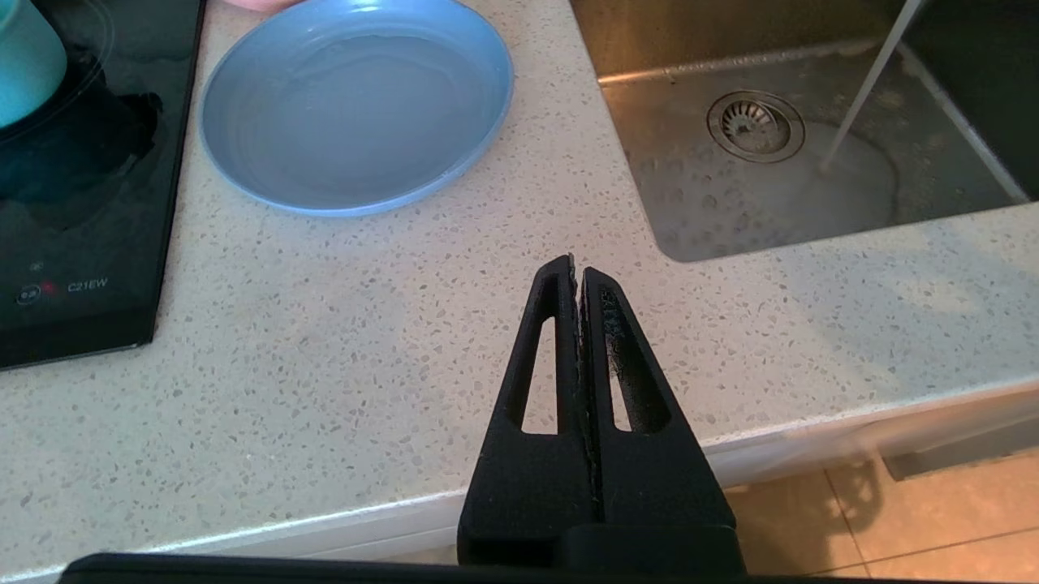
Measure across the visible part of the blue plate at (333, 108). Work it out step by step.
Real size ~ 20.1 cm
Edge pixels: (203, 108), (507, 108)
Size in the image = 507 - 203 = 304 px
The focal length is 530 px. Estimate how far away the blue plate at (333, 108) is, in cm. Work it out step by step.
Distance = focal length * real size / size in the image = 530 * 20.1 / 304 = 35.0 cm
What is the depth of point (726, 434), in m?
0.25
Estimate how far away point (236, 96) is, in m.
0.36
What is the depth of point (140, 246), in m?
0.32
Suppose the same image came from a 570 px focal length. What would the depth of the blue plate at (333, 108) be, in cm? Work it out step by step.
Distance = focal length * real size / size in the image = 570 * 20.1 / 304 = 37.7 cm
